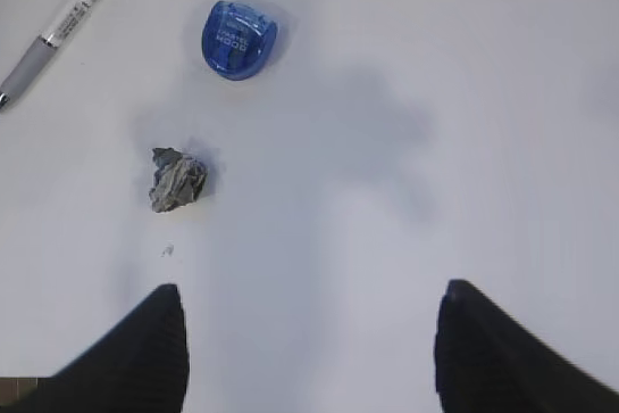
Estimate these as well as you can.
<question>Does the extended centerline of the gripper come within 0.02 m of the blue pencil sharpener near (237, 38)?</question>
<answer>Nope.</answer>
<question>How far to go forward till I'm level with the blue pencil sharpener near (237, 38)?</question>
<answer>20.8 cm.</answer>
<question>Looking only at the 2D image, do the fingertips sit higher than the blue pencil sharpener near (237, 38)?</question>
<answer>Nope.</answer>
